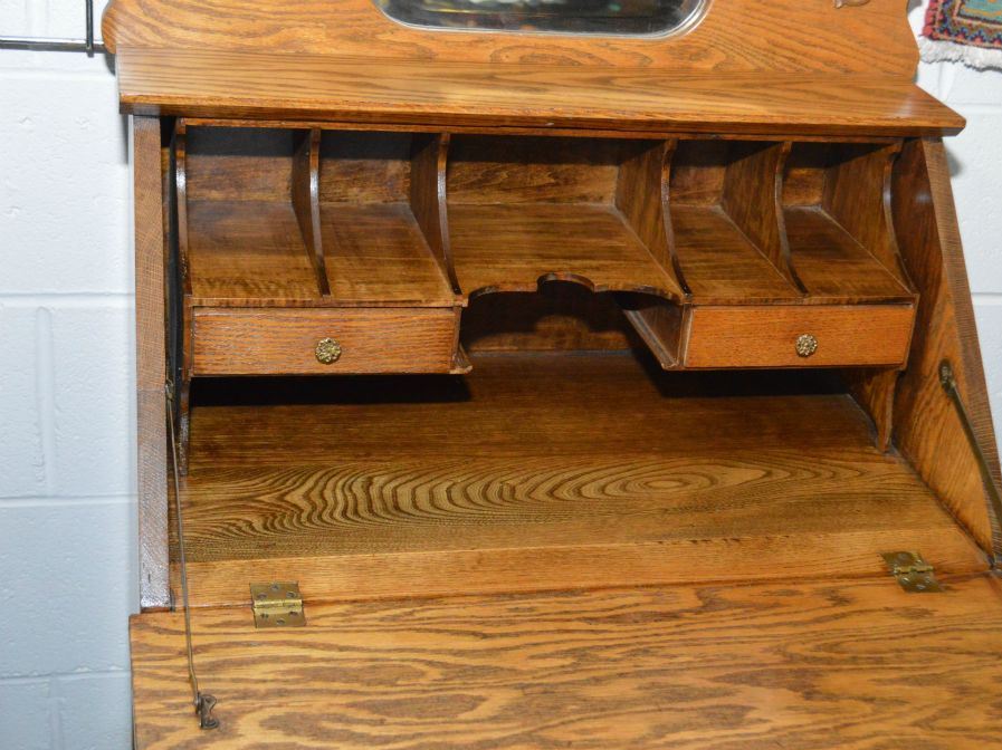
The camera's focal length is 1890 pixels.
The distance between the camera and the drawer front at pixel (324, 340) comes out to 6 feet.
